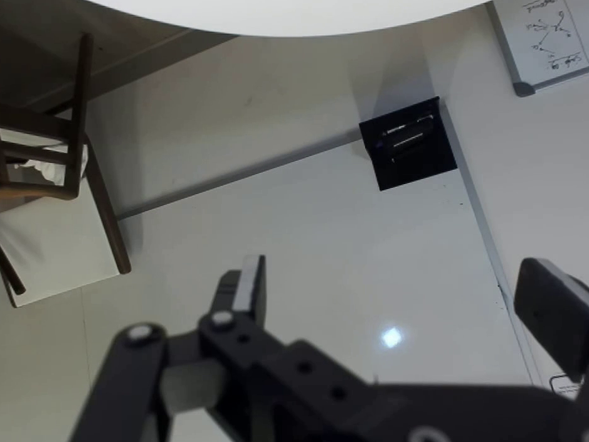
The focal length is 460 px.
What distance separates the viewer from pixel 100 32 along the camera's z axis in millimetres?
1497

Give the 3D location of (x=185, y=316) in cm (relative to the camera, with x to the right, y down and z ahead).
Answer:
(-34.5, 30.3, 147.3)

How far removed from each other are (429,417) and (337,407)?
16 millimetres

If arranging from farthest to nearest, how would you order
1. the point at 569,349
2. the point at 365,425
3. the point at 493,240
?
the point at 493,240 > the point at 569,349 > the point at 365,425

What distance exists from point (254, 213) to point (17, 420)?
45.51 inches

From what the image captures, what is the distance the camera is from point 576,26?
3.675 ft

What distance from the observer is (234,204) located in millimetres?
1449

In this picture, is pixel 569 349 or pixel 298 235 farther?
pixel 298 235

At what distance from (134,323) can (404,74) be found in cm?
115.4

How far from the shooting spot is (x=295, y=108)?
140.7 centimetres

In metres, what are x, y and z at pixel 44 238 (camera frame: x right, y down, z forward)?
(-0.850, 0.059, 1.583)

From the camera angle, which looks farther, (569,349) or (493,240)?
(493,240)

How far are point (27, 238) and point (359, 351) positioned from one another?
3.903 ft

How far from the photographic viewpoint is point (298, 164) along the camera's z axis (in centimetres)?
138.5

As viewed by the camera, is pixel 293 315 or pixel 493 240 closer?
pixel 493 240

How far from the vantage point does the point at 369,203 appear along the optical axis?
1.296 metres

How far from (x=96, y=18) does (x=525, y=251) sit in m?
1.420

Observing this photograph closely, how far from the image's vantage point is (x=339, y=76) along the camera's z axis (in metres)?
1.363

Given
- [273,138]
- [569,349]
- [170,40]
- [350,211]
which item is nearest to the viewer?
[569,349]

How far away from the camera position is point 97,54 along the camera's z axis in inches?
62.34

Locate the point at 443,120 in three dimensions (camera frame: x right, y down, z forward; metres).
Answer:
(0.400, -0.270, 1.226)

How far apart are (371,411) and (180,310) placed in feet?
4.840

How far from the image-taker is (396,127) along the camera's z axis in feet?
3.900
